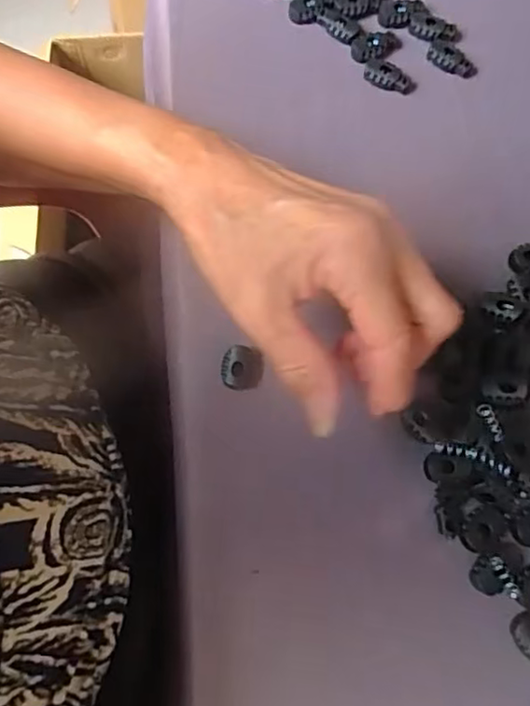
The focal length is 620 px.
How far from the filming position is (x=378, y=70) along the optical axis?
14.56 inches

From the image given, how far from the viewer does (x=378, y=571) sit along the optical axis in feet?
0.996

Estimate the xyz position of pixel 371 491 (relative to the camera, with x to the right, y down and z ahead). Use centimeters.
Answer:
(5.3, 6.8, 31.3)

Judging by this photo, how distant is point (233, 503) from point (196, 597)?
0.046 meters

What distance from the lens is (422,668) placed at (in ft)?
0.962

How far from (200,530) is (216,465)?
1.25 inches

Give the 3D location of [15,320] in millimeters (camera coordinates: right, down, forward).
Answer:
(-145, -19, 356)

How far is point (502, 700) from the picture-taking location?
11.43 inches

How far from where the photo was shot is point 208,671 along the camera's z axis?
29.1 cm

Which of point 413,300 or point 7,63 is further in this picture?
point 7,63

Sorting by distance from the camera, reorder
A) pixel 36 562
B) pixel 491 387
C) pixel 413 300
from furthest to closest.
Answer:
pixel 491 387 > pixel 36 562 > pixel 413 300

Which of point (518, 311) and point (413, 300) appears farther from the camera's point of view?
point (518, 311)

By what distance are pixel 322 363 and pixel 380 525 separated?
0.356ft

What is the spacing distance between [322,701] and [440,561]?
0.082 metres

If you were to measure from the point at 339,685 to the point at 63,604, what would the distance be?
5.10 inches

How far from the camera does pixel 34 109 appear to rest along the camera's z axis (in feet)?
0.890

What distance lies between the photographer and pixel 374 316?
0.756 ft

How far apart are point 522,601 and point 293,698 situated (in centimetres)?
11.4

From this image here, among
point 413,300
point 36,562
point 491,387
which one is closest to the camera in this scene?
point 413,300

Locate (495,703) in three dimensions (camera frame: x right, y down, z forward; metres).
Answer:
(0.103, 0.156, 0.290)

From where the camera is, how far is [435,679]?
0.957 ft

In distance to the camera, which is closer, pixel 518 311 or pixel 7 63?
pixel 7 63

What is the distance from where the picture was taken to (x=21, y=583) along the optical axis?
0.897ft
